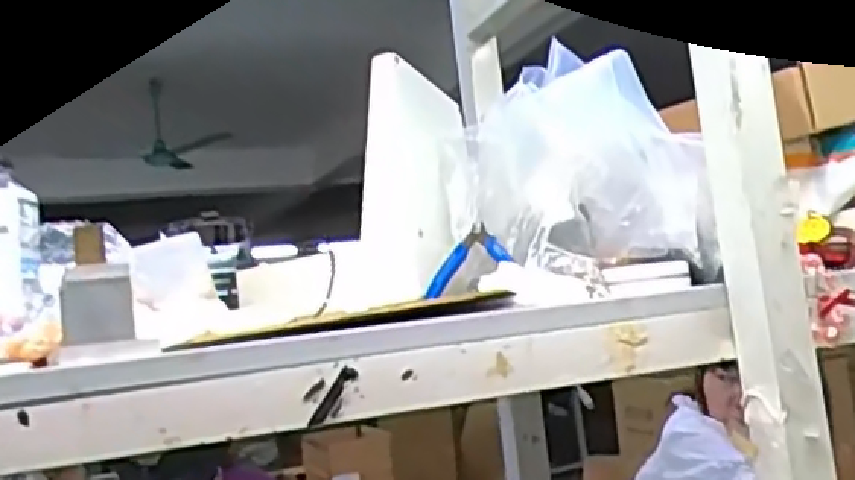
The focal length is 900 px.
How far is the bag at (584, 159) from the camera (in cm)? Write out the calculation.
Edges: (615, 48), (613, 258)
Real size ≈ 18.7 cm
Size in pixels = √((615 − 613)² + (258 − 48)²) = 210 px
Depth = focal length × real size ÷ size in pixels = 900 × 18.7 ÷ 210 = 80.1 cm
